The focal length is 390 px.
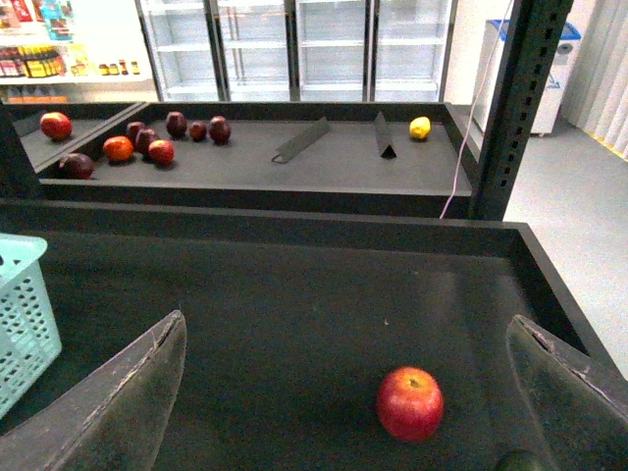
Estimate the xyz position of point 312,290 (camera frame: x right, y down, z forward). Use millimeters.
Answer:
(-3, 93, 714)

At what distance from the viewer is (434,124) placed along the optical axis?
1450mm

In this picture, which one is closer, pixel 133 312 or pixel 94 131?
pixel 133 312

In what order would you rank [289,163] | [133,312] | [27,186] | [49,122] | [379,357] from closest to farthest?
[379,357], [133,312], [27,186], [289,163], [49,122]

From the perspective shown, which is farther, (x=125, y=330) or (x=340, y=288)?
(x=340, y=288)

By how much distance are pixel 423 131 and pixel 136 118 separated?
1.057 meters

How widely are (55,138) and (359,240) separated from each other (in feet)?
4.219

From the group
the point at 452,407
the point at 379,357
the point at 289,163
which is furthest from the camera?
the point at 289,163

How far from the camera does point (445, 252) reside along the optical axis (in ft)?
2.598

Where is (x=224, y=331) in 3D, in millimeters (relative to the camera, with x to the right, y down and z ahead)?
(-147, 148, 636)

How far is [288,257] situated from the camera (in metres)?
0.797

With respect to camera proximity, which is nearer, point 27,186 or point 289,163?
point 27,186

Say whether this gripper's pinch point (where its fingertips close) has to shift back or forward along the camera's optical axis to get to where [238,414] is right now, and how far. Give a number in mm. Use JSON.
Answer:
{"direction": "forward", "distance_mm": 415}

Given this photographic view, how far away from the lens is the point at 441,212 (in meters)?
0.868

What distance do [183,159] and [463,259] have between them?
906mm

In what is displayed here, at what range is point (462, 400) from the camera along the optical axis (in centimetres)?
51.7

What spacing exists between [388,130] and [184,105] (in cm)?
81.8

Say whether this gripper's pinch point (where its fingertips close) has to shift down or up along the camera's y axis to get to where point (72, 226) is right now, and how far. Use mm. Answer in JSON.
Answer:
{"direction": "up", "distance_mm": 54}

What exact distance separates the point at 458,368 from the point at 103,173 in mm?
1112

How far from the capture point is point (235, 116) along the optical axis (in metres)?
1.544

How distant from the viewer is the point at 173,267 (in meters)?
0.777

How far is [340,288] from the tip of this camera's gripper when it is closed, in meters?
0.619

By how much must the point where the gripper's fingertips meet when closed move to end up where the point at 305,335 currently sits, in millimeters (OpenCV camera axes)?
(-22, 130, 527)

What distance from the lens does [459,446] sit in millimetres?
467

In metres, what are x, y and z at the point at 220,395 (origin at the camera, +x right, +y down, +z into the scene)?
(-0.130, 0.215, 0.538)

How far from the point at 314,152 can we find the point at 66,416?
1233mm

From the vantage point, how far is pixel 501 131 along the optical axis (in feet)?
2.278
